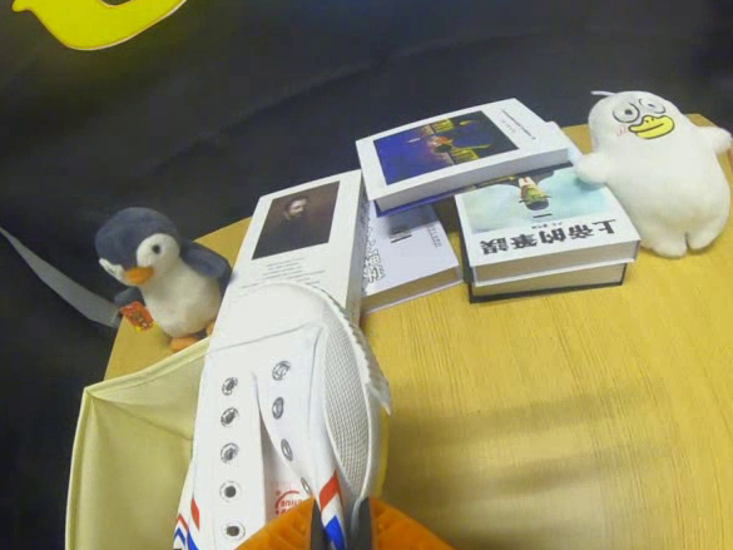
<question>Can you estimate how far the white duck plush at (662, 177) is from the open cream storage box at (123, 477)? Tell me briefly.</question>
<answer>61 cm or so.</answer>
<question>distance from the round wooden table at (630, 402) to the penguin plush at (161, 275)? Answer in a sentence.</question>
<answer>It comes to 52 cm.</answer>
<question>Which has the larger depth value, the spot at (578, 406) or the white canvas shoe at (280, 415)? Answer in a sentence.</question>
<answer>The spot at (578, 406), it's more distant.</answer>
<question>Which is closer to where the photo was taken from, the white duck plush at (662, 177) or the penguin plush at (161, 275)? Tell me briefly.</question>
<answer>The white duck plush.</answer>
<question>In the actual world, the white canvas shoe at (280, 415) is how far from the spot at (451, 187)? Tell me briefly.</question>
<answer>Roughly 37 cm in a straight line.</answer>
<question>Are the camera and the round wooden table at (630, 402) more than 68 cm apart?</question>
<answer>No</answer>
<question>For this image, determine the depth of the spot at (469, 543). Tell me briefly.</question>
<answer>Estimated at 27 cm.</answer>
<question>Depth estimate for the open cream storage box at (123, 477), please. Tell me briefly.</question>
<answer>Approximately 28 cm.</answer>
